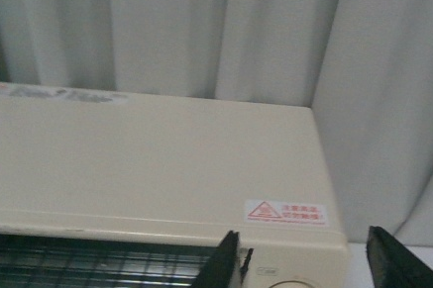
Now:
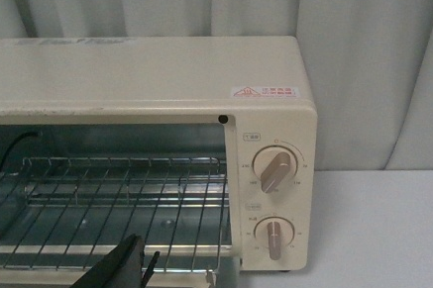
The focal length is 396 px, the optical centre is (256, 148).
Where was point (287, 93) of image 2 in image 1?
[313, 217]
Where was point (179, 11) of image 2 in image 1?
[182, 69]
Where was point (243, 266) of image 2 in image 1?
out of view
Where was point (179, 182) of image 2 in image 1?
[166, 261]
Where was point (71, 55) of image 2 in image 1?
[48, 119]
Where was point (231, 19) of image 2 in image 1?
[241, 82]
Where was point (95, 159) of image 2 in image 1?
hidden
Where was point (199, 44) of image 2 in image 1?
[202, 111]
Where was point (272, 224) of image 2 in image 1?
out of view
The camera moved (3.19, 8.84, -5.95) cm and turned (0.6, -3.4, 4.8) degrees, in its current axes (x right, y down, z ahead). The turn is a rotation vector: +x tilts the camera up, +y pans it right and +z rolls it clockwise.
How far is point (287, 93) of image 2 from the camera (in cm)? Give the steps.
In image 1: (313, 217)
Lens distortion: small
Without the rotation = (313, 217) rotated by (-0.6, 3.4, -4.8) degrees = (343, 216)
Shift in y = 216 - 93 = 123 px
Pixels from centre = 216 - 148 = 68 px
Depth = (focal length × move down - pixels from centre × move ahead) / shift = (396 × 8.84 - 68 × (-5.95)) / 123 = (3500.64 - (-404.6)) / 123 = 3905.24 / 123 = 31.7 cm
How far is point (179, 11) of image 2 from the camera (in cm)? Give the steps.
In image 1: (182, 69)
Lens distortion: small
Without the rotation = (182, 69) rotated by (-0.6, 3.4, -4.8) degrees = (200, 79)
Shift in y = 79 - 11 = 68 px
Pixels from centre = 79 - 148 = -69 px
Depth = (focal length × move down - pixels from centre × move ahead) / shift = (396 × 8.84 - (-69) × (-5.95)) / 68 = (3500.64 - 410.55) / 68 = 3090.09 / 68 = 45.4 cm
